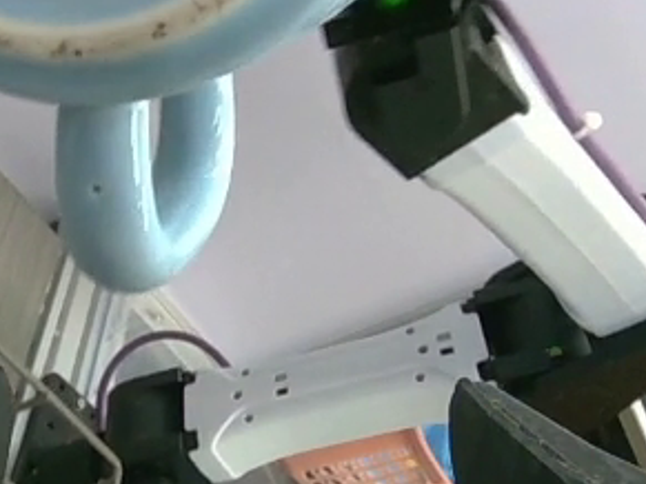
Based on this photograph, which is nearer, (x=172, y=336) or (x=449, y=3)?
(x=449, y=3)

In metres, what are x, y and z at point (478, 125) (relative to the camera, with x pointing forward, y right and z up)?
(0.359, 0.061, 0.046)

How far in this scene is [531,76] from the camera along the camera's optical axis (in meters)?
0.388

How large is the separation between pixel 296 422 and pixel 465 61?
28.1cm

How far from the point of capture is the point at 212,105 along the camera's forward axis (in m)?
0.154

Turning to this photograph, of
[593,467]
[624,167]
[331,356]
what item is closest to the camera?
[593,467]

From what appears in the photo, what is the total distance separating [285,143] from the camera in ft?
2.659

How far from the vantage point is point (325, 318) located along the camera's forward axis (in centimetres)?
94.1

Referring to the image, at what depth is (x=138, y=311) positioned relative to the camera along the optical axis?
2.817 ft

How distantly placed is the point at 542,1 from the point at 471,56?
439mm

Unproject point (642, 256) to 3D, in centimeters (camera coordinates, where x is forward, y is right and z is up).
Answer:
(44.3, 15.6, -0.8)

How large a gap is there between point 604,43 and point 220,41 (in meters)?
0.707

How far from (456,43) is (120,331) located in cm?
57.2

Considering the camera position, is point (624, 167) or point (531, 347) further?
point (624, 167)

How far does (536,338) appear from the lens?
505 millimetres

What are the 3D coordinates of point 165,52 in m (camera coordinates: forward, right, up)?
(0.109, -0.020, 0.024)

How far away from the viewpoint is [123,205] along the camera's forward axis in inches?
5.19

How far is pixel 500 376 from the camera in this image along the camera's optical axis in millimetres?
507

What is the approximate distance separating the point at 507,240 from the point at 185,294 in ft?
1.811

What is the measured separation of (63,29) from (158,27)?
13 mm

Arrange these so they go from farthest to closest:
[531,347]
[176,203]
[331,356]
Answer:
[331,356] → [531,347] → [176,203]

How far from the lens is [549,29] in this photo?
29.40 inches

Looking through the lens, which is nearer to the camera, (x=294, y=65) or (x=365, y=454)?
(x=294, y=65)
